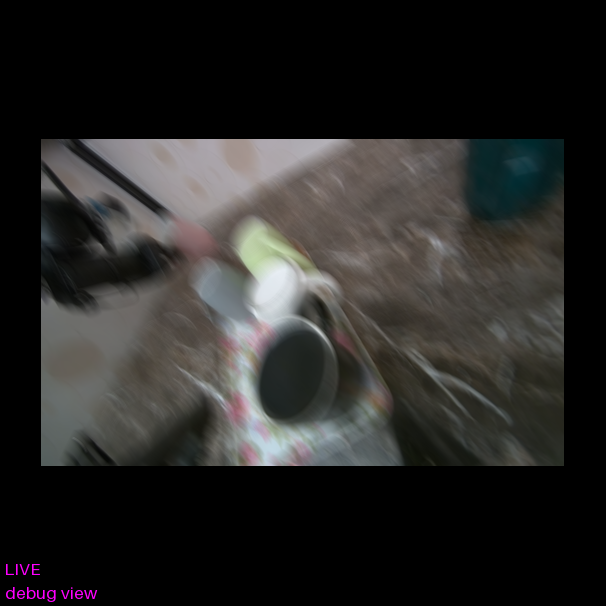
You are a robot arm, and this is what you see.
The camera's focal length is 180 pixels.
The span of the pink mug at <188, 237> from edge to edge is 70mm.
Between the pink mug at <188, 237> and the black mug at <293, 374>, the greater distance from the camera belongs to the pink mug.
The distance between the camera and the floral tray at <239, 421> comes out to 264mm.
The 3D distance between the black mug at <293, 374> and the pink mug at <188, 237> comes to 441mm.
